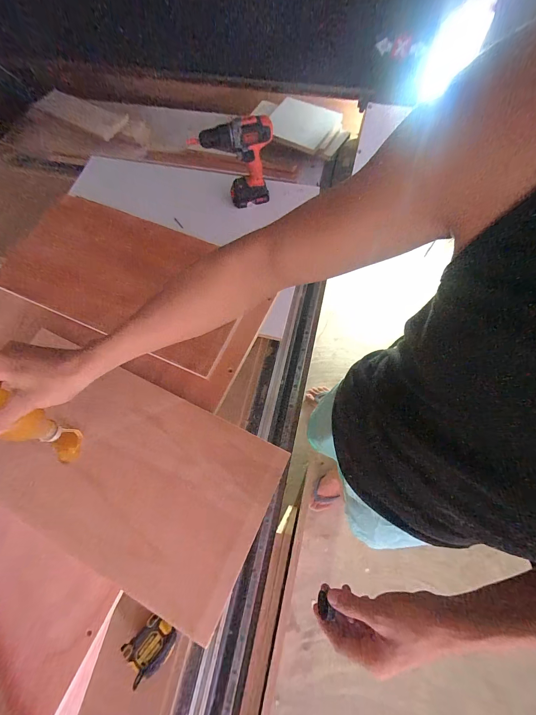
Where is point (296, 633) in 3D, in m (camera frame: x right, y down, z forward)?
(0.113, 1.078, 1.135)

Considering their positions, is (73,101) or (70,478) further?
(73,101)

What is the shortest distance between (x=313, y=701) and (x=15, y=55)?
278.1 cm

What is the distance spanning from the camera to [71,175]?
115.2 cm

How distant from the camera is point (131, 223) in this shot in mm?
674

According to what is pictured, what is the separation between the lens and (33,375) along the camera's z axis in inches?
12.92

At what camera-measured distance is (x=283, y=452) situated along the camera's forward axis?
48.2cm

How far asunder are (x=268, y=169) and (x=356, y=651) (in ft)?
4.098

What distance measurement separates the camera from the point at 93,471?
0.479 meters

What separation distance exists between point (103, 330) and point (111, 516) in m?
0.339

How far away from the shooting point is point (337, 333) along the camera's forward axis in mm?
1467

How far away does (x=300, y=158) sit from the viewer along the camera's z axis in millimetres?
1051

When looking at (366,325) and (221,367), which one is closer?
(221,367)

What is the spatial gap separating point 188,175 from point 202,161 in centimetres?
12.7

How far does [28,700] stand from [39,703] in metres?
0.014

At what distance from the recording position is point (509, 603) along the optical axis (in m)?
0.320

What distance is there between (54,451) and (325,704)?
136.2 cm

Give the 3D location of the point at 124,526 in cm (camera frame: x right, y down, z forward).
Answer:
(-22.0, 25.9, 44.3)

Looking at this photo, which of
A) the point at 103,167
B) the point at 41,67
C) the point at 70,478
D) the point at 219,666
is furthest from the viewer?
the point at 41,67

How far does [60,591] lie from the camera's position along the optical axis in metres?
0.450

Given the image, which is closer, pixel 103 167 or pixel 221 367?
pixel 221 367

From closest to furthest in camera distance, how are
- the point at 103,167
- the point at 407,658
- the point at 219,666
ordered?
the point at 407,658 < the point at 219,666 < the point at 103,167

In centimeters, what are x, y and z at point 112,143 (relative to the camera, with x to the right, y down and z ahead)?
(-69.3, -95.4, 126.0)
